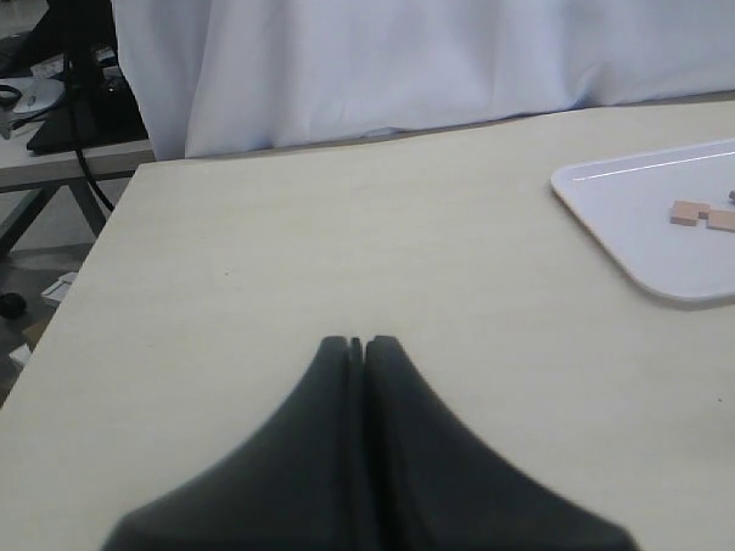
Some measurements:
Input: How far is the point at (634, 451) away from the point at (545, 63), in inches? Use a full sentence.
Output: The point at (634, 451) and the point at (545, 63) sit about 17.5 in from each other.
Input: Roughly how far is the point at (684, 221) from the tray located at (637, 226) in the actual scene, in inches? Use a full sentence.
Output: The point at (684, 221) and the tray located at (637, 226) are 1.3 in apart.
